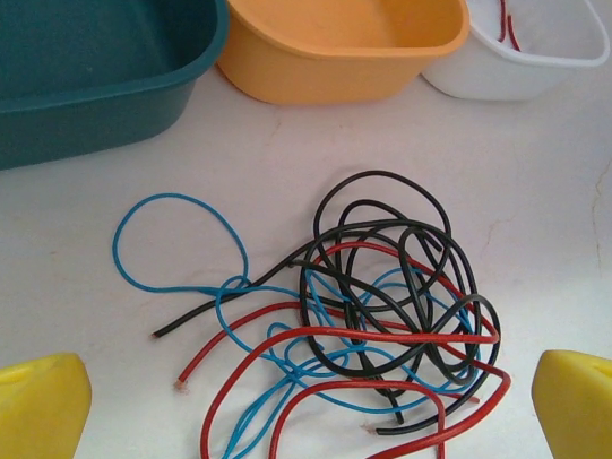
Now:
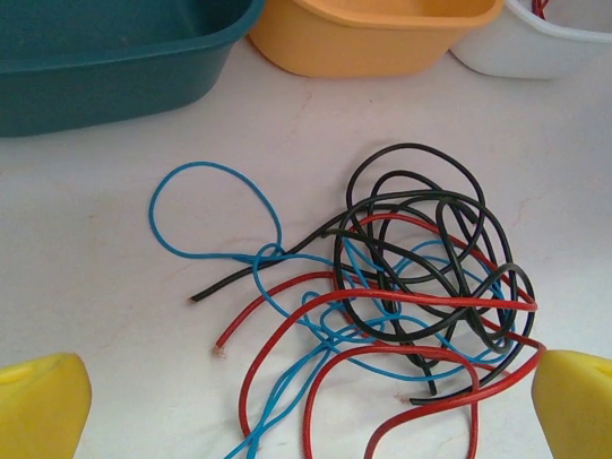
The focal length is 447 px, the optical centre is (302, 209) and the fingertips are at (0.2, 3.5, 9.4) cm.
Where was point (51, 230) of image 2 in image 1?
[11, 267]
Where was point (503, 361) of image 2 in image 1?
[469, 389]
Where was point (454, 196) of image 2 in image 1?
[419, 225]
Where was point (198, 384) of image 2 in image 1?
[160, 421]
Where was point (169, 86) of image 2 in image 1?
[131, 121]
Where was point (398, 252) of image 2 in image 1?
[361, 287]
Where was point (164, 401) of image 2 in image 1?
[125, 440]
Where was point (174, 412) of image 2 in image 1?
[136, 450]
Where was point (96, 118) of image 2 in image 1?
[59, 153]
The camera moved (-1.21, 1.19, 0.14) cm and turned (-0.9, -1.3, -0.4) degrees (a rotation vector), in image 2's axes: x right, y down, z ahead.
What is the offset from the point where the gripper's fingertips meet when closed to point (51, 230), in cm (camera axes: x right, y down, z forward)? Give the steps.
Match in image 1: (11, 267)
Lens distortion: small
With the camera's turn undone = (11, 267) rotated by (0.9, 1.3, 0.4) degrees = (25, 257)
Parallax in y = 257 - 230 = 27 px
Pixels from centre = 257 - 209 = 48 px
Depth = (focal length × move down - pixels from centre × move ahead) / parallax = (447 × 1.19 - 48 × 0.14) / 27 = (531.93 - 6.72) / 27 = 525.21 / 27 = 19.5 cm
Right of the camera = (x - centre x) × depth / focal length = (51 - 302) × 19.5 / 447 = -10.9 cm
Down from the camera = (y - centre y) × depth / focal length = (230 - 209) × 19.5 / 447 = 0.9 cm
From the fingertips = (right, down, depth) - fingertips = (-10.9, 0.9, 19.5) - (0.2, 3.5, 9.4) = (-11.1, -2.6, 10.1) cm
Is that point where the fingertips would close? no
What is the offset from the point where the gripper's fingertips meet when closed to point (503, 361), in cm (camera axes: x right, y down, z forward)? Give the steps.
Match in image 1: (469, 389)
Lens distortion: small
With the camera's turn undone = (469, 389) rotated by (0.9, 1.3, 0.4) degrees = (478, 384)
Parallax in x = 478 - 503 = -25 px
Pixels from centre = 478 - 302 = 176 px
Depth = (focal length × move right - pixels from centre × move ahead) / parallax = (447 × (-1.21) - 176 × 0.14) / (-25) = (-540.87 - 24.64) / (-25) = -565.51 / (-25) = 22.6 cm
Right of the camera ≈ 10.3 cm
Down from the camera ≈ 7.8 cm
From the fingertips = (right, down, depth) - fingertips = (10.3, 7.8, 22.6) - (0.2, 3.5, 9.4) = (10.1, 4.3, 13.2) cm
Is that point where the fingertips would close? no
